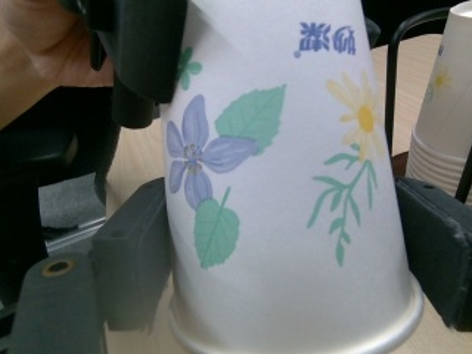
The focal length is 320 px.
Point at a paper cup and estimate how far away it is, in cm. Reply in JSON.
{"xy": [295, 283], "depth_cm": 6.3}
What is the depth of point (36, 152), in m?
0.32
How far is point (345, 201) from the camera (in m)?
0.06
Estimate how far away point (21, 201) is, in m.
0.34
